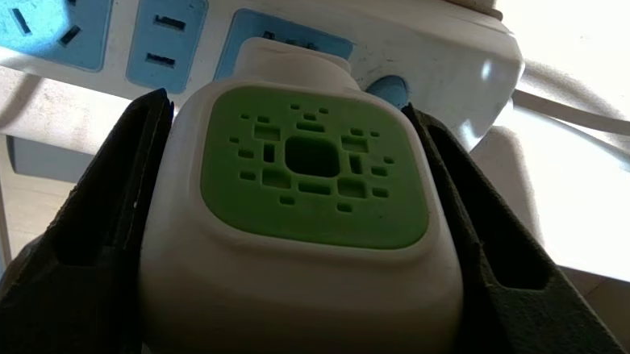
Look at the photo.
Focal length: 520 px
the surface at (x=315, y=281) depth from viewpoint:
7 cm
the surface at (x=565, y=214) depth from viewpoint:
25 cm
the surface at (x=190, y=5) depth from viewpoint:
14 cm
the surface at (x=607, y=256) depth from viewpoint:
27 cm
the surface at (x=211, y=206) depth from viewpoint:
8 cm
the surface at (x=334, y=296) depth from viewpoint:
7 cm
